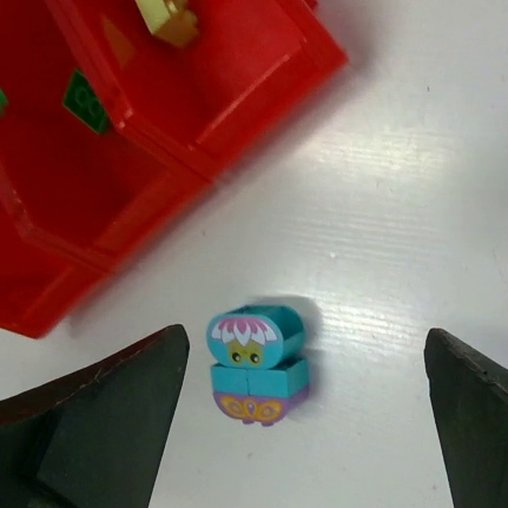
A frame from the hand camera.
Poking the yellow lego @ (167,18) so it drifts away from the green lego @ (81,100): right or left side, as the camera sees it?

Left.

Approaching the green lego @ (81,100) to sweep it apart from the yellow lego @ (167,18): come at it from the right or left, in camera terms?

Right.

